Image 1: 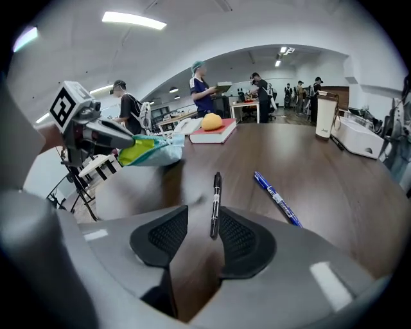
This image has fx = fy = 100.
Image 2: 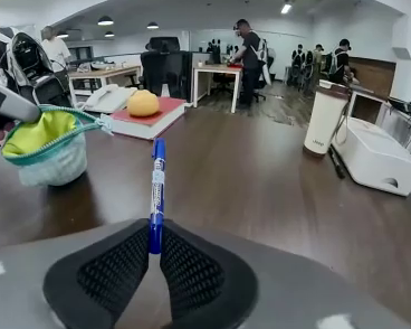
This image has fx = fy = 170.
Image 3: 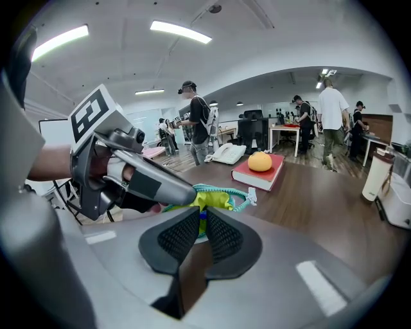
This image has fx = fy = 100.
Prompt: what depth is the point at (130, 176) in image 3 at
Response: around 87 mm

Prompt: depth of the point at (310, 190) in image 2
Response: around 340 mm

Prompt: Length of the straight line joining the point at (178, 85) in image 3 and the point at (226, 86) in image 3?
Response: around 2724 mm

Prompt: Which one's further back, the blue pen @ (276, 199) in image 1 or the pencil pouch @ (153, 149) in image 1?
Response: the pencil pouch

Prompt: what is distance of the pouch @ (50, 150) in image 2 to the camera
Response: around 146 mm

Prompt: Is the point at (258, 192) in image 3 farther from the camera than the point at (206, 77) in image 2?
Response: no

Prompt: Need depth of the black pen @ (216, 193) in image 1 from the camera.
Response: around 182 mm

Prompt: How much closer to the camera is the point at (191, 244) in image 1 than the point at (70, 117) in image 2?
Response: 48 mm

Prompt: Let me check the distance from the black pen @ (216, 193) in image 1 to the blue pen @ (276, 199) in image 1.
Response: around 110 mm

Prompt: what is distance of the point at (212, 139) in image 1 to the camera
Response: around 411 mm

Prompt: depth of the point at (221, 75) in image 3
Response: around 2524 mm

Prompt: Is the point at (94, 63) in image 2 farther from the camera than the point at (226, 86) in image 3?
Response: no

